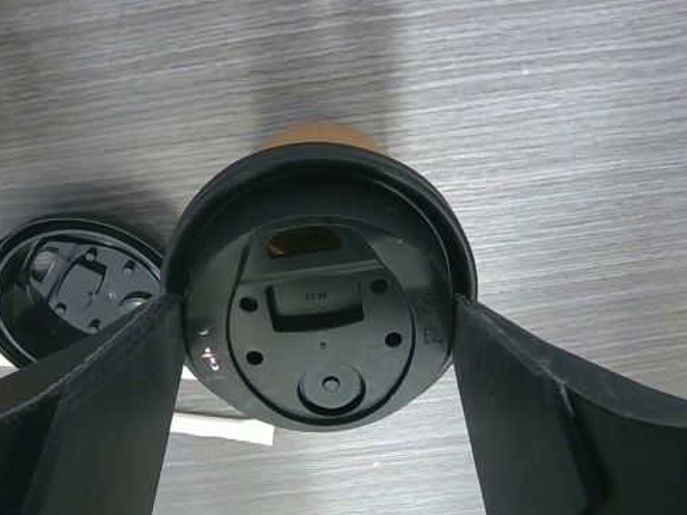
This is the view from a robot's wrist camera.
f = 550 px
How far is the point at (x=471, y=299) from the point at (x=356, y=100) (mm)? Just the number.
Answer: 107
how far away is the point at (x=242, y=430) from the camera in this shot
Report lengths in mm. Just the number.
Answer: 292
Could you check which is nearer to the camera, the point at (x=586, y=68) or the point at (x=471, y=299)?
Answer: point at (x=471, y=299)
If I drew a straight line from the point at (x=144, y=51) to the point at (x=656, y=124), how long would it be (mm)? Just the number.
Answer: 211
